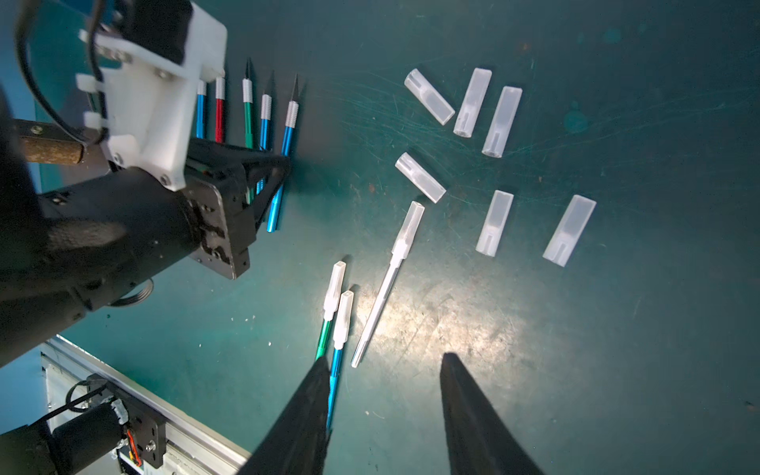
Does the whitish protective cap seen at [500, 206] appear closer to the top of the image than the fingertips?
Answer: Yep.
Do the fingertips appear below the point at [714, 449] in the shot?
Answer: Nope.
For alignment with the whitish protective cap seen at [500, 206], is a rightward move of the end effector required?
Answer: Yep
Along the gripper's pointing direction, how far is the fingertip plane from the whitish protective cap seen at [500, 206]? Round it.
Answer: Something like 10 cm.
